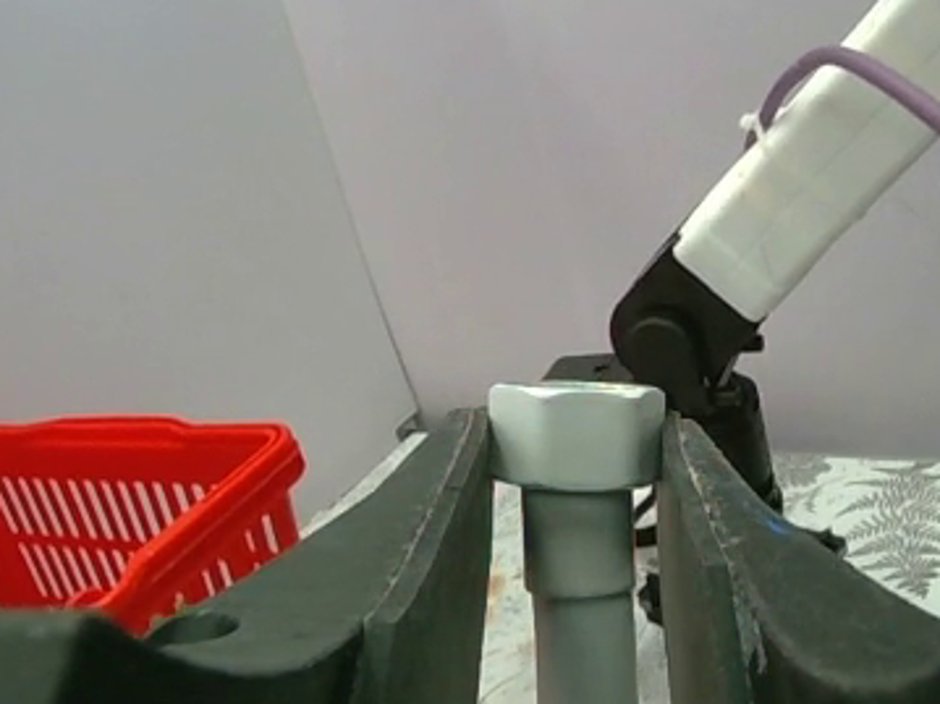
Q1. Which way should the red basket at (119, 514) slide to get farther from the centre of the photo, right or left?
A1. Left

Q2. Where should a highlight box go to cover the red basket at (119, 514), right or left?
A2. Left

